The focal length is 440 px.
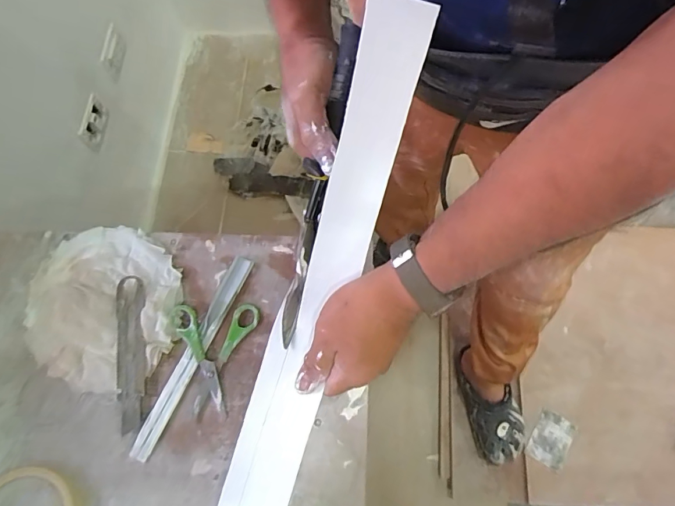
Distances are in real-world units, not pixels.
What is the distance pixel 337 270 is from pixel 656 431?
0.928m

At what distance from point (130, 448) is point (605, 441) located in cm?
89.7

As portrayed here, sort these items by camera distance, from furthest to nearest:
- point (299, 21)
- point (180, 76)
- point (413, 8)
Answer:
point (180, 76)
point (299, 21)
point (413, 8)

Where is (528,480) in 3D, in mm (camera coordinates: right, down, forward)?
(395, 470, 892)

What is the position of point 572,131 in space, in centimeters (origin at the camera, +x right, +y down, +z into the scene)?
(12.3, -6.3, 22.4)

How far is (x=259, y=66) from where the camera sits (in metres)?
1.352

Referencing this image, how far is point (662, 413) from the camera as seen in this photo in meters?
0.903

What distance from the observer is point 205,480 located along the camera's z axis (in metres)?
0.438

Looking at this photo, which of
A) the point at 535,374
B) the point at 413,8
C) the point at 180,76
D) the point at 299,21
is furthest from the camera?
the point at 180,76

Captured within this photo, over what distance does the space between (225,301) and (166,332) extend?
0.066 m

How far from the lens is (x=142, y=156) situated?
1.178 meters

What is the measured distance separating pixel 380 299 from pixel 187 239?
30.8cm

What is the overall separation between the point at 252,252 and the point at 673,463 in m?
0.955

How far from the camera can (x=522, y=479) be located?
895 mm

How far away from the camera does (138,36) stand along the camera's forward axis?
3.774 ft

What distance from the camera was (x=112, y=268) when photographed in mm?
508

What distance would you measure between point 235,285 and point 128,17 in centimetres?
94.8

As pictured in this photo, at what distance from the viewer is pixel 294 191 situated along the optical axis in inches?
47.54

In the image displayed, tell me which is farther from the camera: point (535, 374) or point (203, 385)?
point (535, 374)

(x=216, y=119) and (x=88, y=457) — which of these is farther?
(x=216, y=119)

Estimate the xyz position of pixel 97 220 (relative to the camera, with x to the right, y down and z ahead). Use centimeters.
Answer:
(-54.1, -7.4, 104.4)

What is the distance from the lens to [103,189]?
1053 mm

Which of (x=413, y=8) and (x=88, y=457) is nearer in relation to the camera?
(x=413, y=8)
